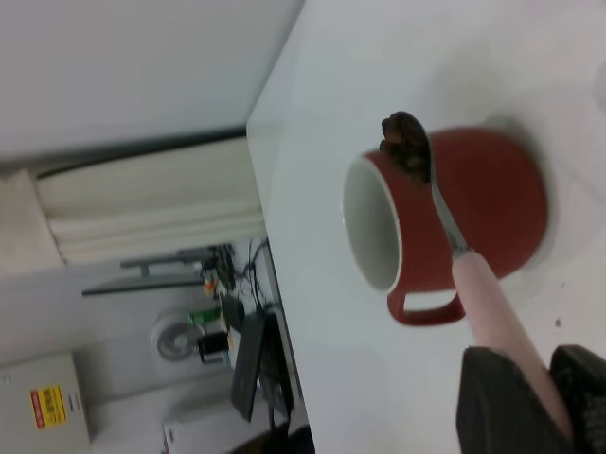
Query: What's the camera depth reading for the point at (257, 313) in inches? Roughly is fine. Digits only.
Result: 59
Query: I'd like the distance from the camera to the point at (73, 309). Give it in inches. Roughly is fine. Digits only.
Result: 102
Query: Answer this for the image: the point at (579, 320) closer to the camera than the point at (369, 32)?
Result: Yes
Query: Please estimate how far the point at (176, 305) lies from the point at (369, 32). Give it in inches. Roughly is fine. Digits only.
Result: 94
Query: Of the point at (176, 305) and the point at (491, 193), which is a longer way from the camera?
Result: point at (176, 305)
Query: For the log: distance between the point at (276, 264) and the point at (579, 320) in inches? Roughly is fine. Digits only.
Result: 26
